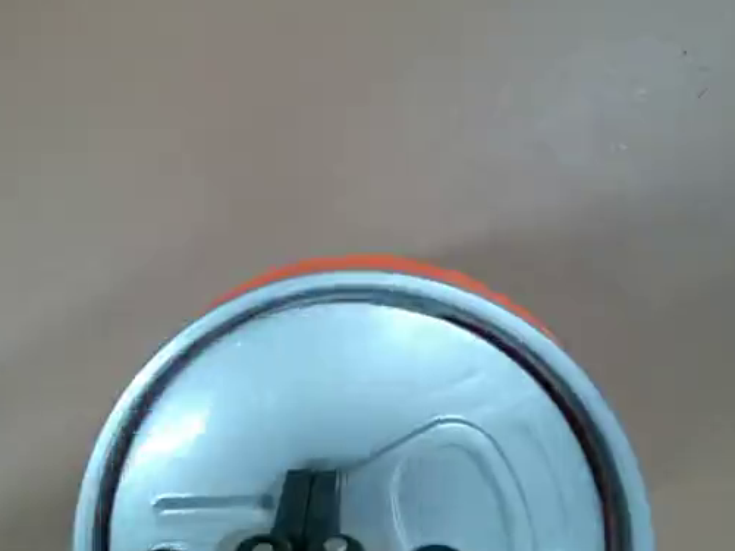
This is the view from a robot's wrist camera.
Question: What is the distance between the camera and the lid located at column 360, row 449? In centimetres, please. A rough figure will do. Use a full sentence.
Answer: In this image, the depth of the lid located at column 360, row 449 is roughly 16 cm.

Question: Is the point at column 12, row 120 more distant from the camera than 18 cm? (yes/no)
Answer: yes

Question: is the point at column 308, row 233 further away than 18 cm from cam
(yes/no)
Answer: yes

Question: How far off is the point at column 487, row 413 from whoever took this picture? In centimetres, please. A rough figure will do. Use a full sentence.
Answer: The camera sees the point at column 487, row 413 at a depth of 16 cm.

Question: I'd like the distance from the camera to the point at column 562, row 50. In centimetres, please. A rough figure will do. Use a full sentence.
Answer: The point at column 562, row 50 is at a depth of 37 cm.

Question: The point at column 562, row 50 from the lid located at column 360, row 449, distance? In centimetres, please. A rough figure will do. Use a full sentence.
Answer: From the point at column 562, row 50 to the lid located at column 360, row 449 it is 31 cm.

